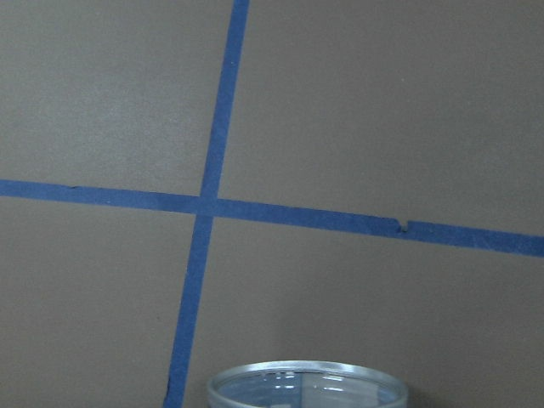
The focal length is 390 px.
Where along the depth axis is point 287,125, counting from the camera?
220 mm or so.
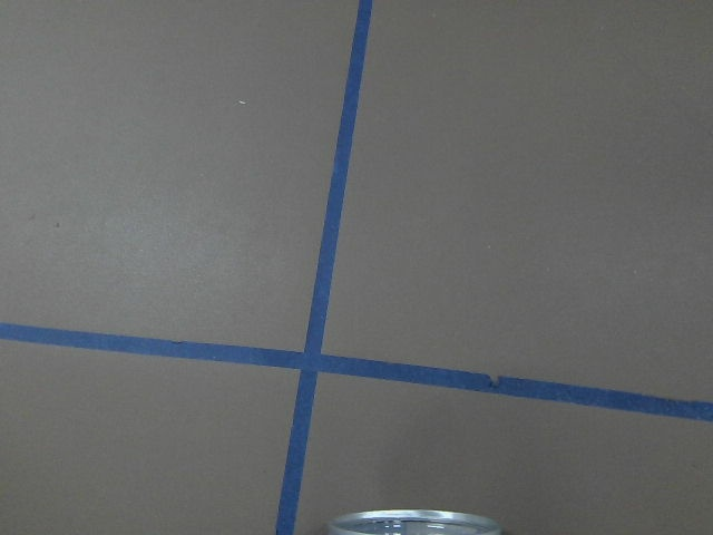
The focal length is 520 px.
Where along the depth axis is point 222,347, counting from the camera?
309 mm or so.
